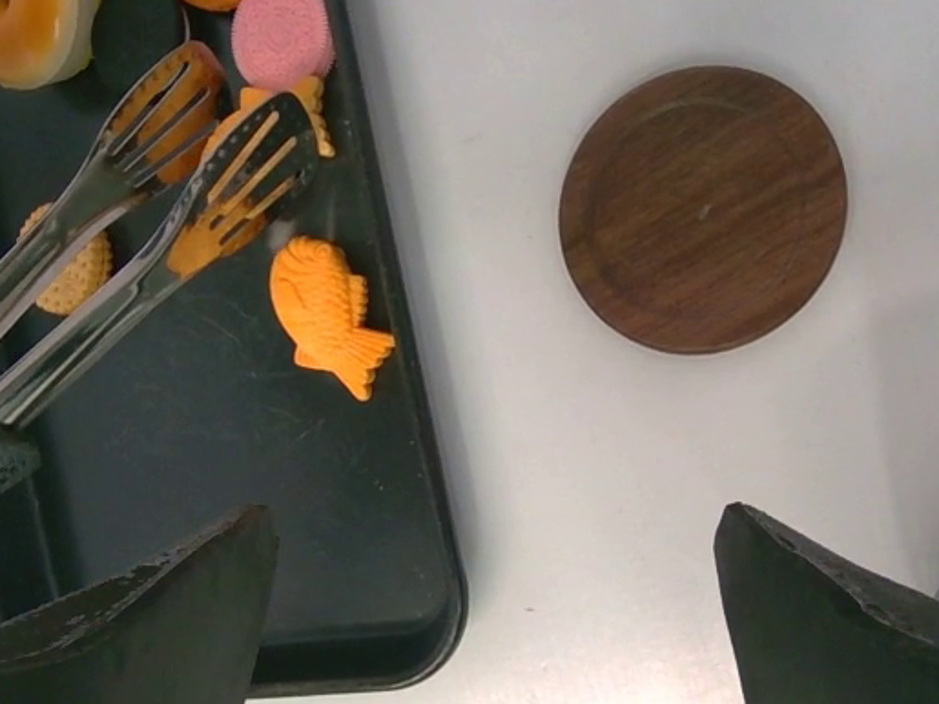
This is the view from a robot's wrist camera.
Nudging the orange doughnut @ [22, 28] so it sits further from the image's vertical centre line means moving it which way, left or right?
left
To slide the orange doughnut away from the centre of the photo, which side of it should I push, right or left?
right
